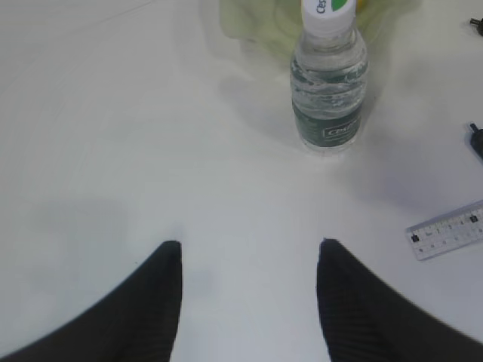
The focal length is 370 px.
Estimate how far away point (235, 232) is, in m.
0.368
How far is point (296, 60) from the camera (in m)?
0.266
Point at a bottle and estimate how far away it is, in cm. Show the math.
Location: (329, 67)
Opposite edges: (290, 76), (367, 76)
Span in the image = 367 − 290 = 77 px
Real span ≈ 5.5 cm
Distance = focal length × real span ÷ span in the image = 370 × 5.5 ÷ 77 = 26.4 cm
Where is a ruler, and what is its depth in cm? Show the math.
Location: (455, 230)
Opposite edges: (443, 216), (455, 248)
Span in the image = √((455 − 443)² + (248 − 216)²) = 34 px
Real span ≈ 2.9 cm
Distance = focal length × real span ÷ span in the image = 370 × 2.9 ÷ 34 = 31.6 cm
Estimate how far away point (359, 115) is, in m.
0.317
